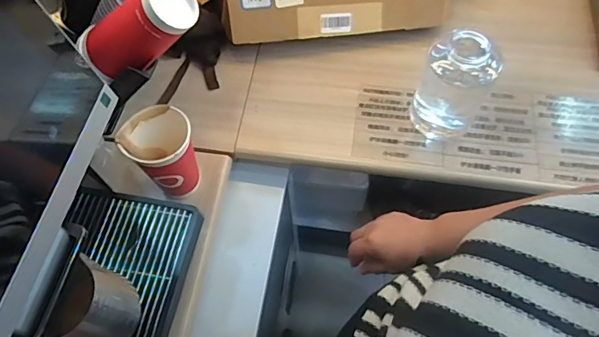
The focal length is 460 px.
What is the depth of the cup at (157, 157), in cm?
63.2
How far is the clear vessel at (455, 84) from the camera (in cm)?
66.8
